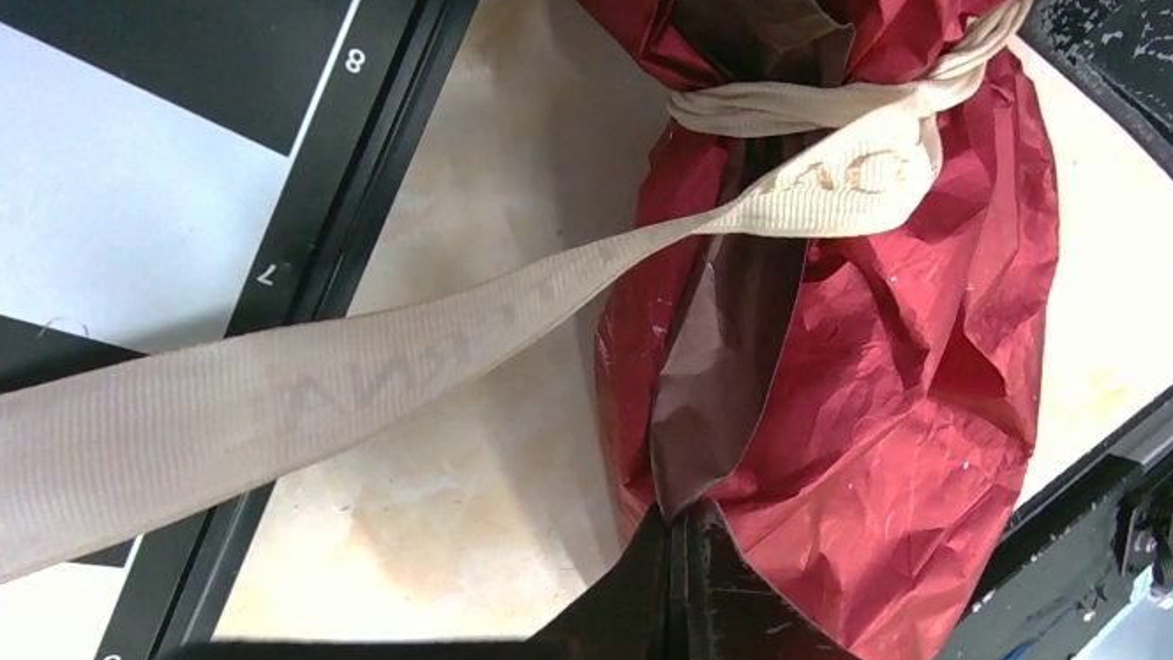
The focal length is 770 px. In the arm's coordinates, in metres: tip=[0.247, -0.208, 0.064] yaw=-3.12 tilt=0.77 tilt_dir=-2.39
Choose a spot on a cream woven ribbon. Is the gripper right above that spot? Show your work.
Cream woven ribbon: at (76, 461)
Where the gripper would land: (560, 432)
Error right in the picture ≈ -0.090 m
Error up in the picture ≈ 0.026 m (as if seen from straight overhead; perspective puts the point's pixel below the landing spot)
Picture right, in the arm's axes = (cos(yaw), sin(yaw)) = (cos(-3.12), sin(-3.12)) = (-1.000, -0.022)
Picture up, in the arm's axes = (-sin(yaw), cos(yaw)) = (0.022, -1.000)
Move = error right · picture right + error up · picture up = -0.090 · (-1.000, -0.022) + 0.026 · (0.022, -1.000) = (0.091, -0.024) m
Goal = tip + move = (0.247, -0.208) + (0.091, -0.024) = (0.338, -0.232) m
Distance to move = √(0.091² + (-0.024)²) = 0.094 m
Lined up (within 0.02 m)? 0.094 ≥ 0.02, so no
